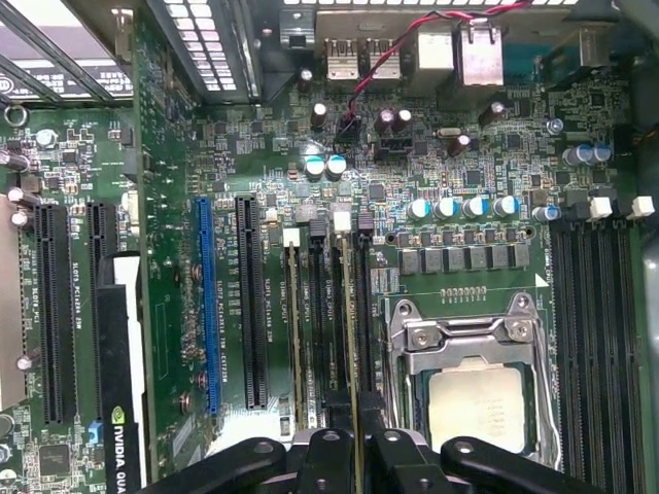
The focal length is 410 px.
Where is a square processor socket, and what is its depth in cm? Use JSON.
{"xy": [467, 406], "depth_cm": 17.9}
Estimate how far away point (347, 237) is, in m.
0.17
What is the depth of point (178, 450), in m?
0.12
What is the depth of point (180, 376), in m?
0.13
